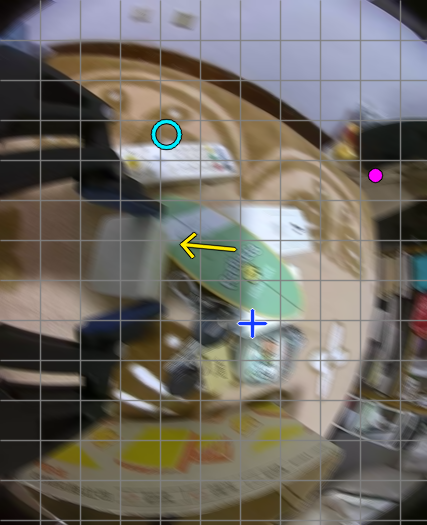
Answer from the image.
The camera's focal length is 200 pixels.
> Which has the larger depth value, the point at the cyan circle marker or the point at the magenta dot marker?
The point at the magenta dot marker.
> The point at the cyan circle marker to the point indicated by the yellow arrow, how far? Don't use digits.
One hundred twenty-six millimetres.
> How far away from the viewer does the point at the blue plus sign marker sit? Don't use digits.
One hundred fifty-three millimetres.
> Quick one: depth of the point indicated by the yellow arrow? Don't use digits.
One hundred forty-nine millimetres.
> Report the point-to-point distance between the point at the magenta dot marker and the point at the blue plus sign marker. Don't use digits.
Nine hundred fifty-seven millimetres.
